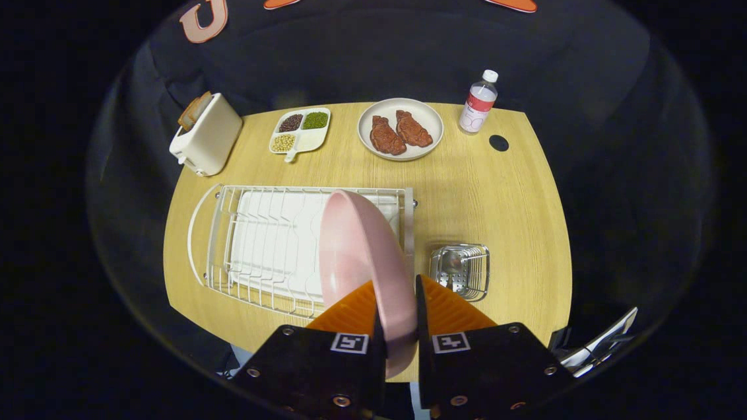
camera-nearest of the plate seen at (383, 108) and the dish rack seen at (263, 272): the dish rack
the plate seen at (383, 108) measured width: 20.1 centimeters
